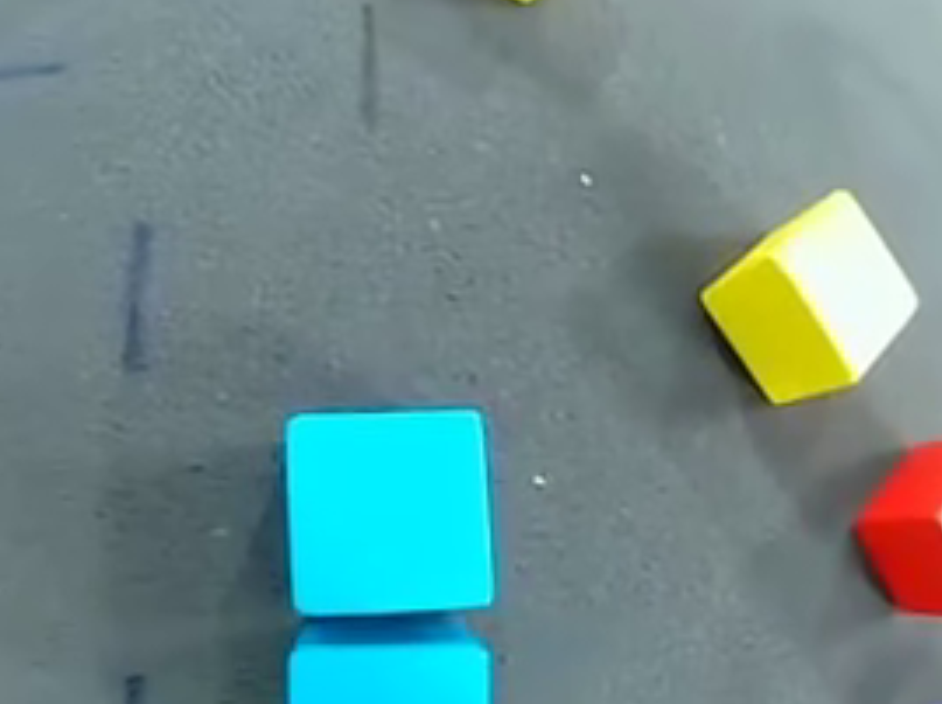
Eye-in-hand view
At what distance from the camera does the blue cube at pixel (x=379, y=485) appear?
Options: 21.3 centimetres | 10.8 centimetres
10.8 centimetres

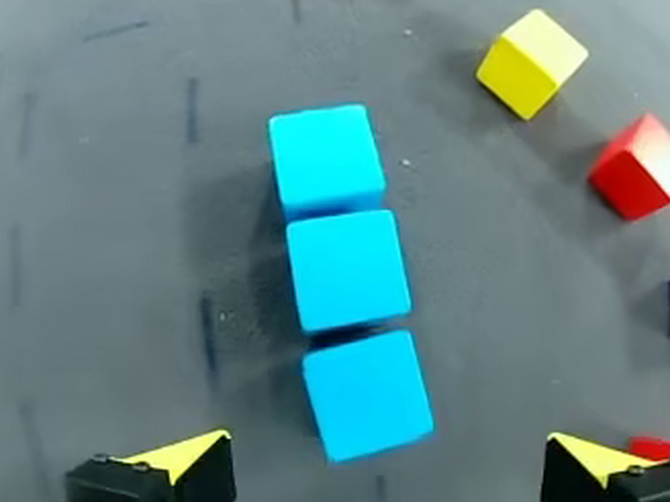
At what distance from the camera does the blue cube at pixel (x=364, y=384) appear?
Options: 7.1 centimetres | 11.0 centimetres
11.0 centimetres

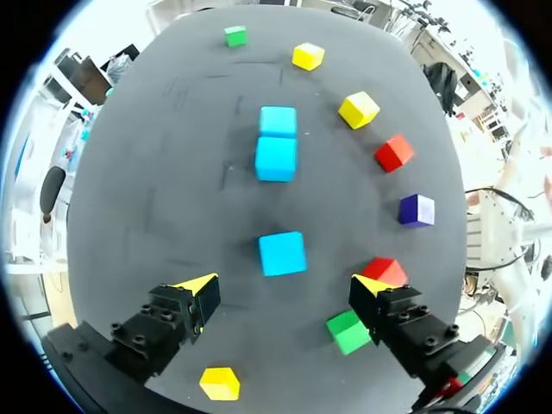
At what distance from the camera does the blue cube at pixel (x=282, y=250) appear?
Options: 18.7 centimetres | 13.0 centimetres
13.0 centimetres

